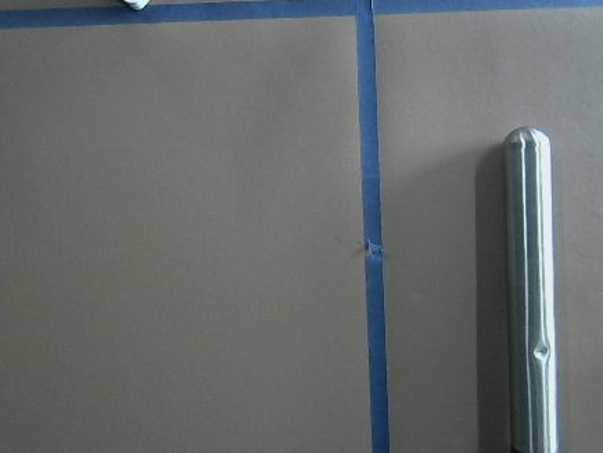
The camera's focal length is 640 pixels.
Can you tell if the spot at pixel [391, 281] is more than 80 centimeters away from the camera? No
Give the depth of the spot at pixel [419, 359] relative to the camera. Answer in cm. Depth: 36 centimeters.
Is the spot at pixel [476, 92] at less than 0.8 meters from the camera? Yes
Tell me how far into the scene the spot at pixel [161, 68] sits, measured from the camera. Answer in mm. About 350 millimeters.
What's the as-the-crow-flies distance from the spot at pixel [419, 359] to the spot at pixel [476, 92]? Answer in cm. They're about 15 centimeters apart.
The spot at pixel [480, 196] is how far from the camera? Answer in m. It's 0.36 meters away.
